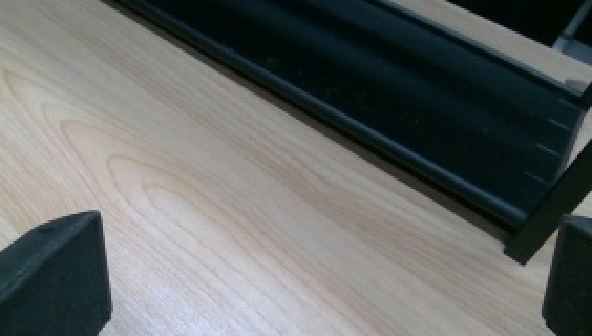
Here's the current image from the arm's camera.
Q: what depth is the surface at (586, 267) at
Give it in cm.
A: Roughly 8.3 cm from the viewpoint.
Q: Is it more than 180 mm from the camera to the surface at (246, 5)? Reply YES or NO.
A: YES
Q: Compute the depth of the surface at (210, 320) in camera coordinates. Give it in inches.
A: Around 7.4 in.
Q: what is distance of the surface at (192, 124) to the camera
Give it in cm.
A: Approximately 29.4 cm.
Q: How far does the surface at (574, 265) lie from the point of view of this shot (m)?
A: 0.087 m.
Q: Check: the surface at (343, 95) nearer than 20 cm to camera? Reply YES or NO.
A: NO
